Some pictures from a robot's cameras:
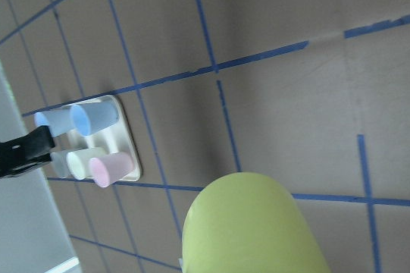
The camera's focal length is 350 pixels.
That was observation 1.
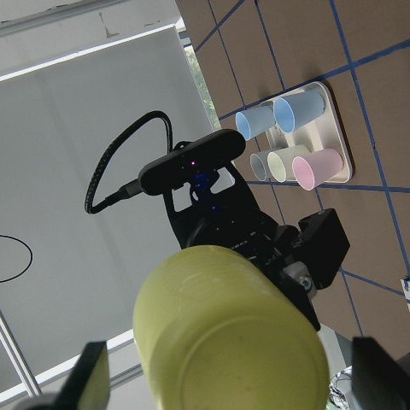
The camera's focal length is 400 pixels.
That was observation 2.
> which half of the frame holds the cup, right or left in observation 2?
right
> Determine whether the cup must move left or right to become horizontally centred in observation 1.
right
